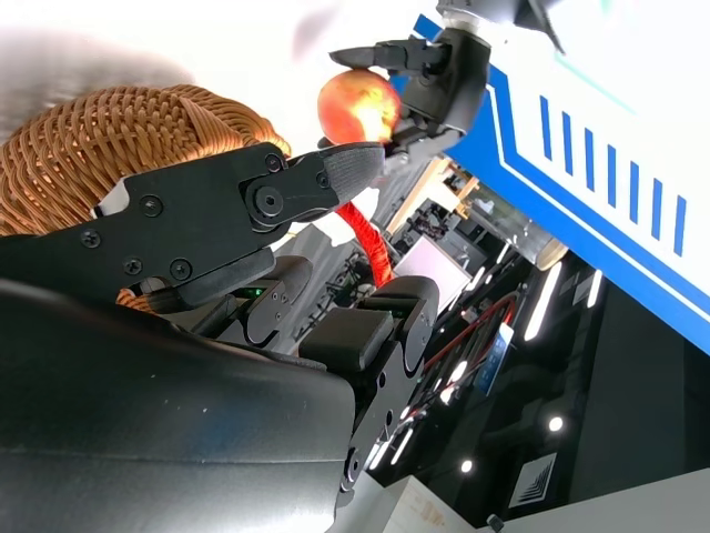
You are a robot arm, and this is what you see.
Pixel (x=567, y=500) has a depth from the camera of 301.8 centimetres.
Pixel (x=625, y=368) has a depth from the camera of 340.5 centimetres.
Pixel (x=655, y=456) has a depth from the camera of 268.7 centimetres.
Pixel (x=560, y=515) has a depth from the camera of 287.8 centimetres.
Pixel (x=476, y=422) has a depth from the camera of 458.4 centimetres.
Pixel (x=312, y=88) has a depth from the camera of 47.8 centimetres.
